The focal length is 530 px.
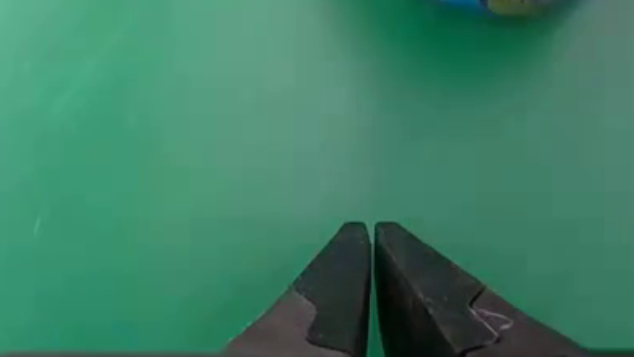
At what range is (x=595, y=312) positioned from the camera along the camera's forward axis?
12.2 cm

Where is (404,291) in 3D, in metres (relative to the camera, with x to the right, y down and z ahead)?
(0.013, 0.017, 0.079)

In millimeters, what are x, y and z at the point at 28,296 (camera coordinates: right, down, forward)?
(-61, 25, 112)

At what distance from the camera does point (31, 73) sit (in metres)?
0.122

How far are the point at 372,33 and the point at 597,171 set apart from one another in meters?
0.066

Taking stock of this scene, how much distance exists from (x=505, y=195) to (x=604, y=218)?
2.6 cm

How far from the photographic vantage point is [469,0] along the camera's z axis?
5.08 inches

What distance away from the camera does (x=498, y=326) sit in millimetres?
63

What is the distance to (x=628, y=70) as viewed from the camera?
0.137 m

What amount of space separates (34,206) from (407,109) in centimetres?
8.8

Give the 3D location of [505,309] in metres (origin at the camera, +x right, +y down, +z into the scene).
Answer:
(0.024, 0.017, 0.068)

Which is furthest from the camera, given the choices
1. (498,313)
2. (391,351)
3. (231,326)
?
(231,326)

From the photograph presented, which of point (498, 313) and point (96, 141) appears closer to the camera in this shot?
point (498, 313)

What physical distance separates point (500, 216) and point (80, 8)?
113 millimetres

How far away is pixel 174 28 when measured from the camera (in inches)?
5.01

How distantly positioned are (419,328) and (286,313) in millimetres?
19

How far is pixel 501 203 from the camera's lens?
126mm

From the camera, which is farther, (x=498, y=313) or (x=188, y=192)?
(x=188, y=192)

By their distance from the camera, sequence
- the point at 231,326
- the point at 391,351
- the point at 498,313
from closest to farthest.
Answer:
the point at 498,313, the point at 391,351, the point at 231,326

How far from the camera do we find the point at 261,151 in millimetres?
123

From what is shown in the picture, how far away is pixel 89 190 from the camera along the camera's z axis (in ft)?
0.386

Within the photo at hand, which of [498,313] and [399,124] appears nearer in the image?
[498,313]
